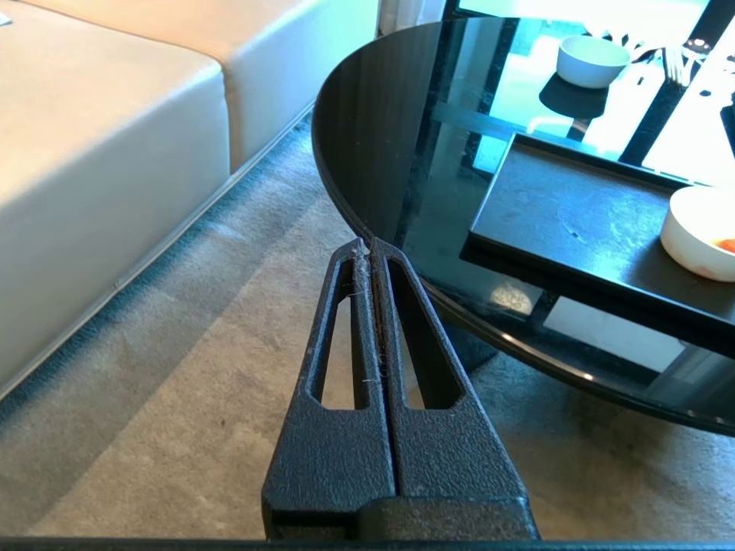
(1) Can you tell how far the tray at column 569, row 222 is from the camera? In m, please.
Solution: 0.620 meters.
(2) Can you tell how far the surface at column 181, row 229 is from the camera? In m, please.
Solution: 1.018 meters.
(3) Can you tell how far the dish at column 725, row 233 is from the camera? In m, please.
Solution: 0.618 meters.
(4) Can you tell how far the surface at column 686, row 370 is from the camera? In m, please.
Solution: 0.491 meters.
